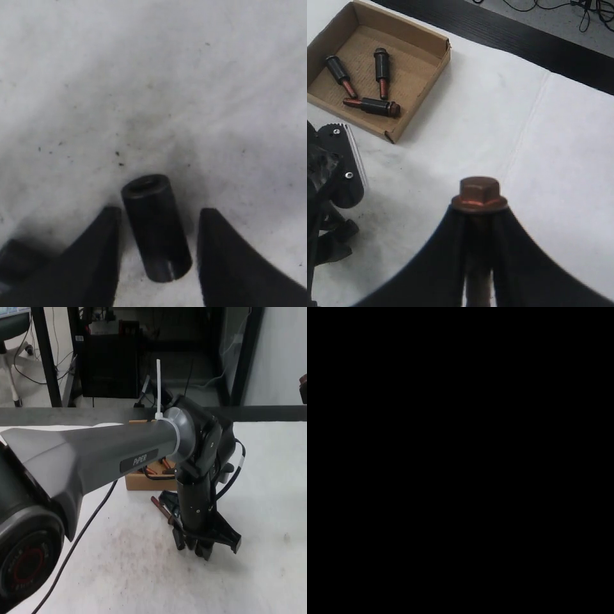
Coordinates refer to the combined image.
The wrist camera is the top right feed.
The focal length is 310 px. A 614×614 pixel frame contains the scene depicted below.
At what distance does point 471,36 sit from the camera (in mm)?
461

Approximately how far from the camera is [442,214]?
1.239 feet

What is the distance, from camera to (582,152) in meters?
0.395

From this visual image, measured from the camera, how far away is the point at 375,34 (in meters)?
0.464

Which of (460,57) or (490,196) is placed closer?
(490,196)

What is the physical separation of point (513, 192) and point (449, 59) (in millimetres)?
207

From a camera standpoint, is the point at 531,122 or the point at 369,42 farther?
the point at 369,42

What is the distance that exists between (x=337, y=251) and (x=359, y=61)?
0.258 meters

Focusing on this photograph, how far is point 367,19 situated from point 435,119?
0.602ft

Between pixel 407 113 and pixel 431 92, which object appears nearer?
pixel 407 113

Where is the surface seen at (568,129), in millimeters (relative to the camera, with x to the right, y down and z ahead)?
(142, -32, 405)

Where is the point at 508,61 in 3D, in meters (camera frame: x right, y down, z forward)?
(0.069, -0.131, 0.440)

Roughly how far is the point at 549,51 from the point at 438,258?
0.428 meters

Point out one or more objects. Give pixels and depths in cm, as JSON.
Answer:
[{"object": "bolt", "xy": [478, 192], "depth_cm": 10.8}]

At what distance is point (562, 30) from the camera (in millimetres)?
1395

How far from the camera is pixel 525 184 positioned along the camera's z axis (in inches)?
15.15

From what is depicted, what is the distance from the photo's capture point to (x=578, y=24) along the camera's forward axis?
1402 mm

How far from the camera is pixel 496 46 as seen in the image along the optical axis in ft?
1.488
